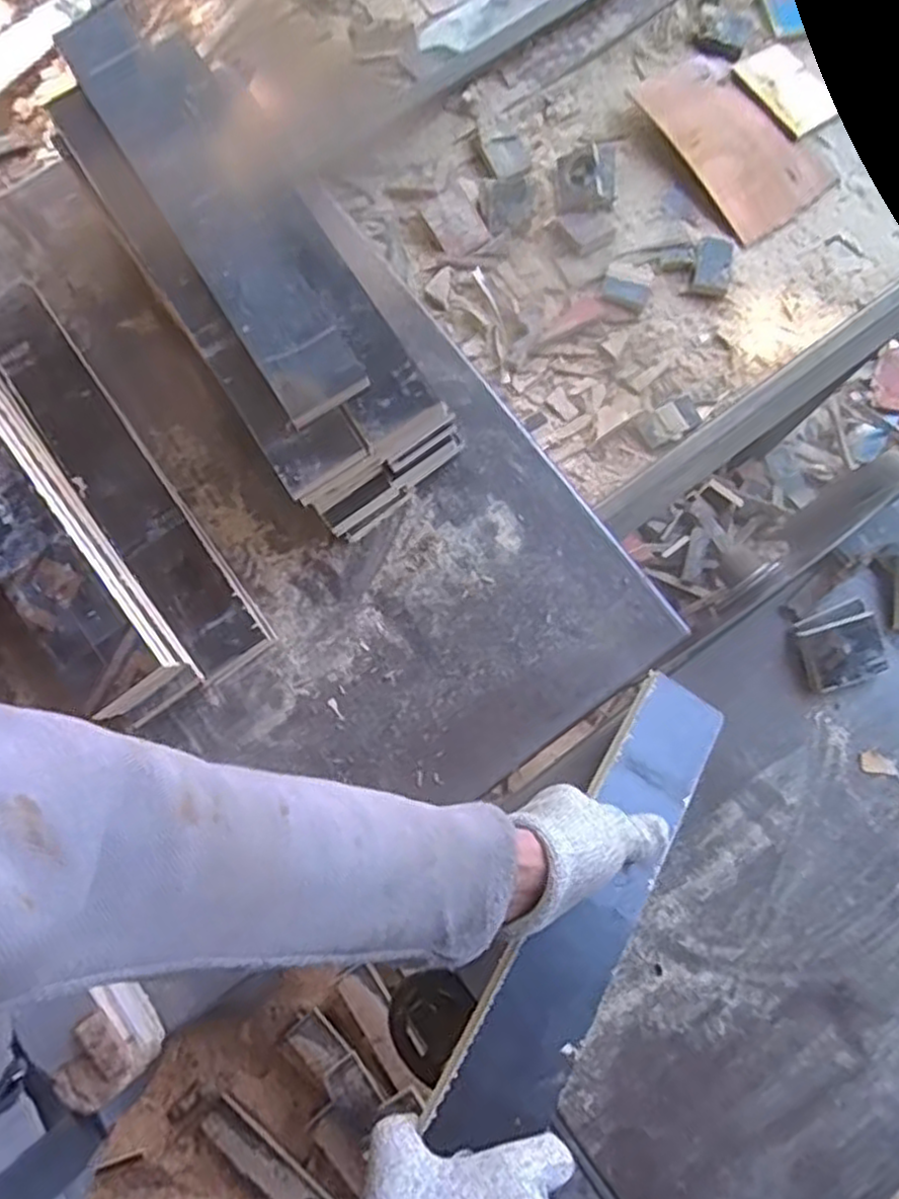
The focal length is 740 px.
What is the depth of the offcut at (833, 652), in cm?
60.5
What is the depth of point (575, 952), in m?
0.484
